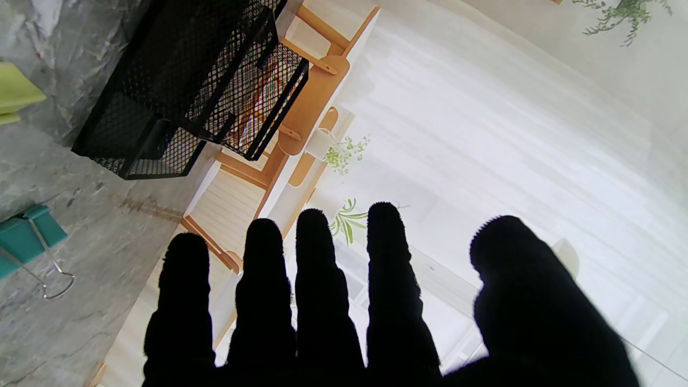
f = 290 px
- greater camera distance (pixel column 616, row 109, pixel column 96, row 55): pixel column 616, row 109
- pixel column 673, row 184 depth estimate: 419 mm
- 3D distance between pixel column 97, row 126 and pixel column 394, row 109: 373 mm
